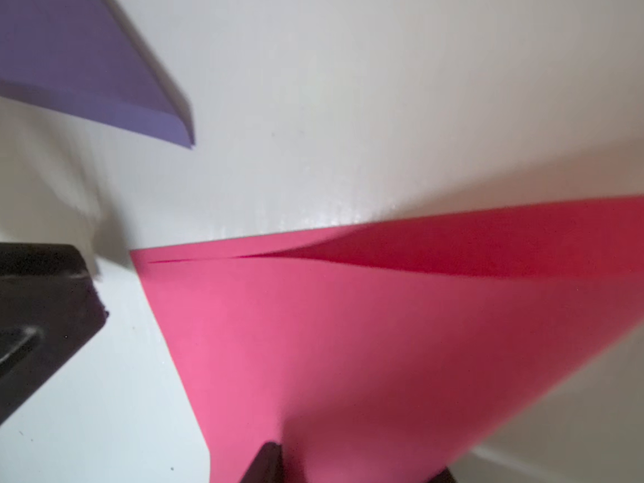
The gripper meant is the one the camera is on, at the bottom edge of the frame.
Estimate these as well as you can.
For the fingers to line up with the paper at (x=361, y=344), the hand should shift 4 mm right.
For the fingers to point right at the paper at (x=361, y=344), the wrist-cam view says move up.
